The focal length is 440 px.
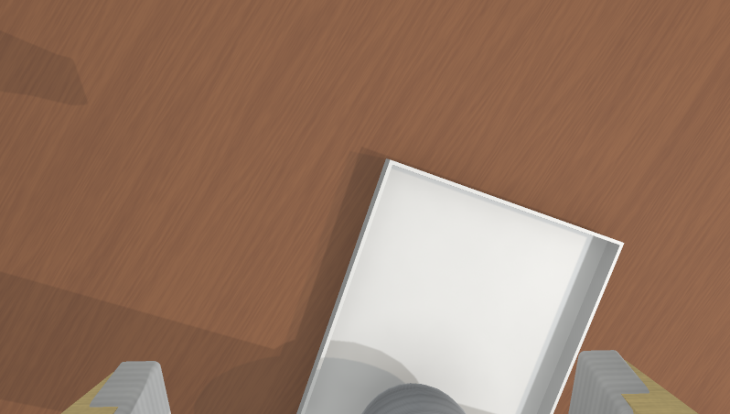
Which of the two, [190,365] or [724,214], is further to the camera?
[724,214]

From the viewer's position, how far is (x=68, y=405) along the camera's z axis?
0.241 meters

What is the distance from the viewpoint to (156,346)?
0.793 feet

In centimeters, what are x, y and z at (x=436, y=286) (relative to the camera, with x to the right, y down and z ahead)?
(4.2, 4.6, 25.1)

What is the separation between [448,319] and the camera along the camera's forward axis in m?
0.255

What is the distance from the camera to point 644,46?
24.7 cm

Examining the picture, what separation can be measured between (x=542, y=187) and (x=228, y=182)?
0.177 m

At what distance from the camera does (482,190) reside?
0.249 metres

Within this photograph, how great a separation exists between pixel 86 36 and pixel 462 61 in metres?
0.190

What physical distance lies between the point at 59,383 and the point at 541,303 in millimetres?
275

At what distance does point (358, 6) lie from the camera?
0.227 meters

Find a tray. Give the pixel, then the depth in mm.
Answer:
(457, 304), 255 mm

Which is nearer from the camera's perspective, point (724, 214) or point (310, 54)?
point (310, 54)

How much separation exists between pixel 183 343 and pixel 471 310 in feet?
0.540

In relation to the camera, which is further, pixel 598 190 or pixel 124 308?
pixel 598 190

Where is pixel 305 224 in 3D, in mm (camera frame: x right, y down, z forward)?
(-33, 10, 241)

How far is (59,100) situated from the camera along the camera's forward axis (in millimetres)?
218

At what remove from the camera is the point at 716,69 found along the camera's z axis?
25.4 cm
